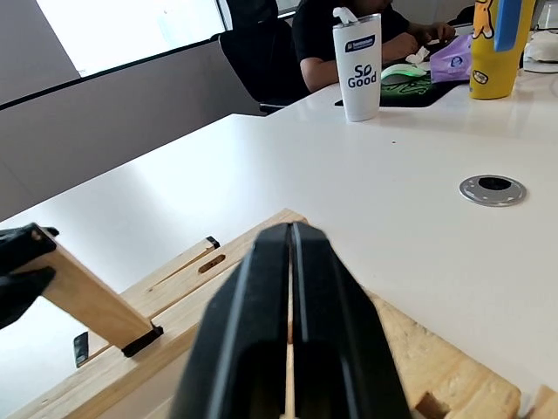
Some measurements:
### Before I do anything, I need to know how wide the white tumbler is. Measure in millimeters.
78 mm

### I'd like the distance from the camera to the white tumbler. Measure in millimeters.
461 mm

